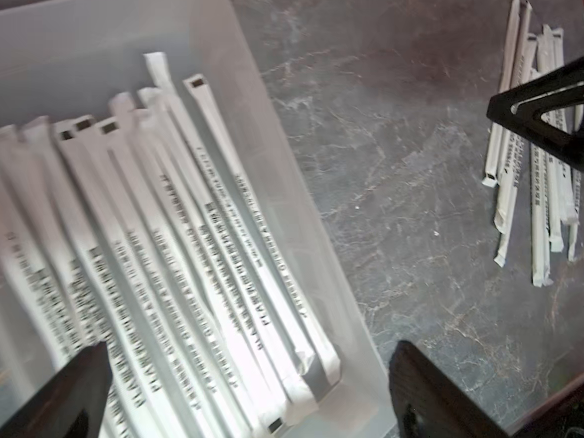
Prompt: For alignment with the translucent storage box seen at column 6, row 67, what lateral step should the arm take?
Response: 5.7 inches to the left

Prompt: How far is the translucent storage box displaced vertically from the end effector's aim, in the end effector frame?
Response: 1.9 inches up

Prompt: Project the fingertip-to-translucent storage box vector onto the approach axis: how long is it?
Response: 5.7 inches

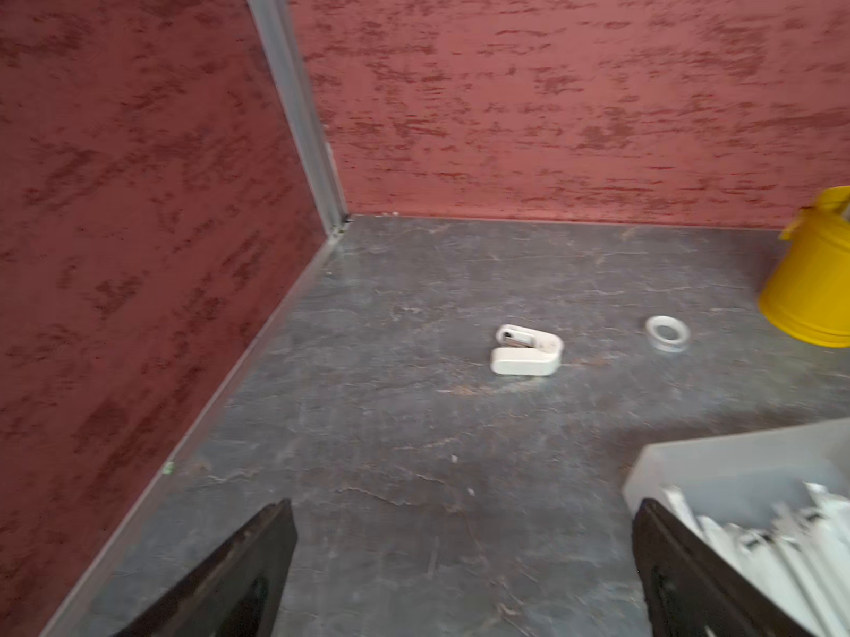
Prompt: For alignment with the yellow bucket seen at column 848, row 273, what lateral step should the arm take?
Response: 13.6 inches to the right

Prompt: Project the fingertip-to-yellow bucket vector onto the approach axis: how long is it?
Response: 9.3 inches

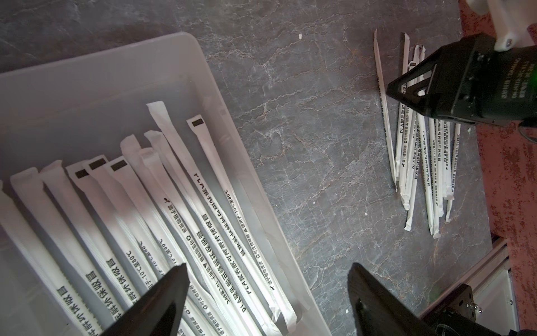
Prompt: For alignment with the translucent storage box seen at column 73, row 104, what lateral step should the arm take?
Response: 6.1 inches to the left

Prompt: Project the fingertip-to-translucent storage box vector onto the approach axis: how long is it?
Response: 3.7 inches

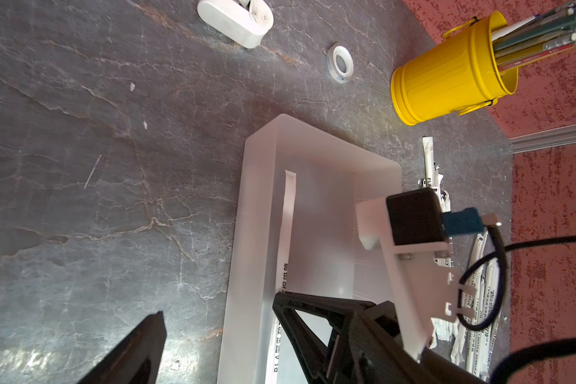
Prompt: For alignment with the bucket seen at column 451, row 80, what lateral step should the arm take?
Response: 10.2 inches to the right

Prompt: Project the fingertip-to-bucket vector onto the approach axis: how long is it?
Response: 10.4 inches

